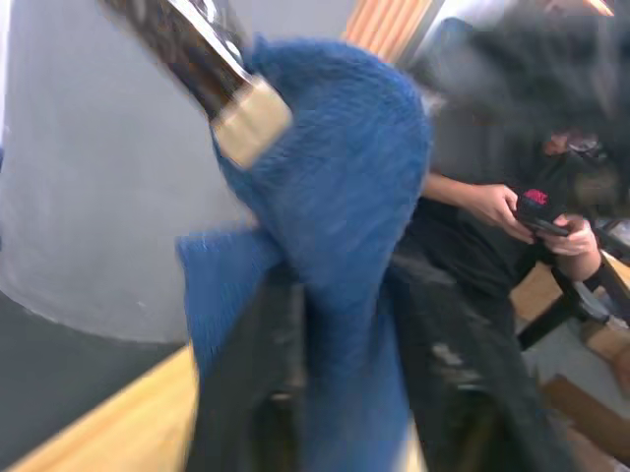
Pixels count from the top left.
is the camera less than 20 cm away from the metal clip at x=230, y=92 yes
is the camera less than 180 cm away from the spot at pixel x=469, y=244 yes
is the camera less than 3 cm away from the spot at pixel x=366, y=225 no
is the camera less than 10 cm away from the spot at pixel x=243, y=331 yes
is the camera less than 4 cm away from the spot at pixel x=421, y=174 no
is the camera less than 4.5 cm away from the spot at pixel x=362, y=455 no
